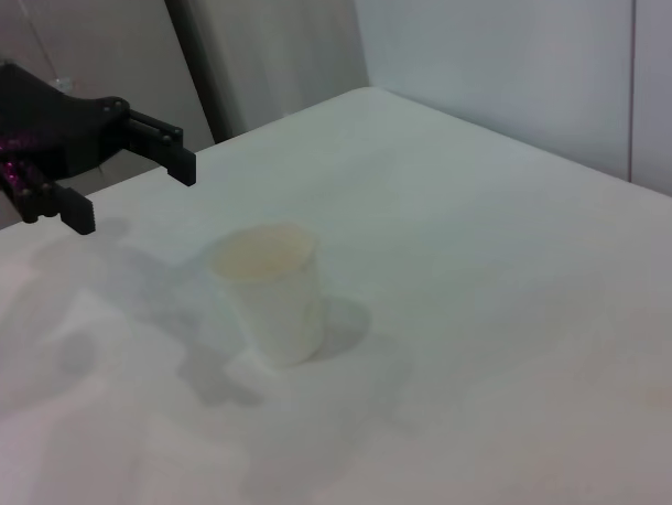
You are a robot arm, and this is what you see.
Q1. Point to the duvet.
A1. Not visible.

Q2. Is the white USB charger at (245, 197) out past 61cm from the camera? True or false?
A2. Not in view.

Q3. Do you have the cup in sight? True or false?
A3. True.

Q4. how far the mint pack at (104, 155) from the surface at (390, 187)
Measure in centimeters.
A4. No mint pack in this image.

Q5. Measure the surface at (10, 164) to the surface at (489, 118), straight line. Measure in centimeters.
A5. Approximately 50.3cm.

